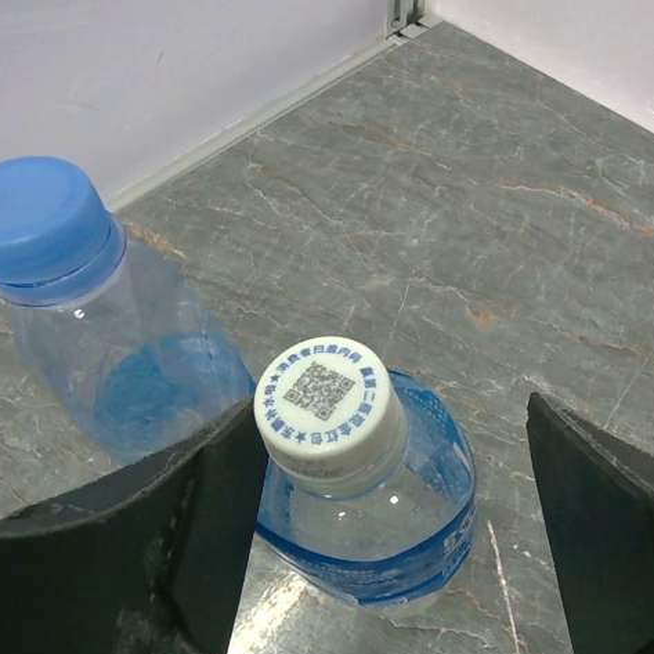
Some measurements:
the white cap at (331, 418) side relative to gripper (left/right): left
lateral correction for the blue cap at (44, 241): left
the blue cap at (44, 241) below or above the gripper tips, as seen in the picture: above
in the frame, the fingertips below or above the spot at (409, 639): above
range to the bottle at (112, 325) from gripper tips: 8.1 cm
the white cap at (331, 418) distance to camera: 11.9 cm
